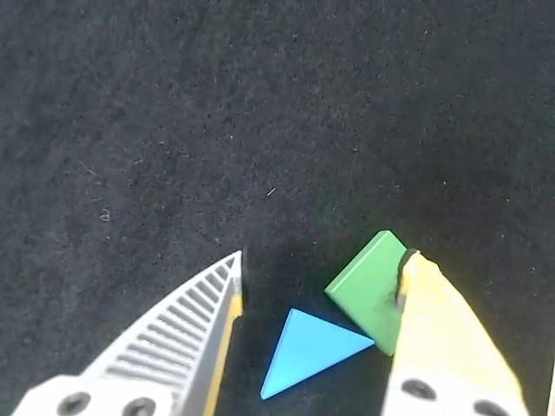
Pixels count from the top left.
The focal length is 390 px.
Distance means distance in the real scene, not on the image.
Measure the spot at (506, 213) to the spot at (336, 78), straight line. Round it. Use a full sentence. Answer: The segment joining the spot at (506, 213) and the spot at (336, 78) has a length of 9 cm.
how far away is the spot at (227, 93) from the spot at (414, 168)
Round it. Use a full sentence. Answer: The distance separating the spot at (414, 168) and the spot at (227, 93) is roughly 8 cm.
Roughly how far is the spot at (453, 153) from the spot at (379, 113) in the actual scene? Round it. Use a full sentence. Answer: From the spot at (453, 153) to the spot at (379, 113) it is 4 cm.
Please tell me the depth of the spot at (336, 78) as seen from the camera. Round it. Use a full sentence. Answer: The distance between the lens and the spot at (336, 78) is 17 cm.
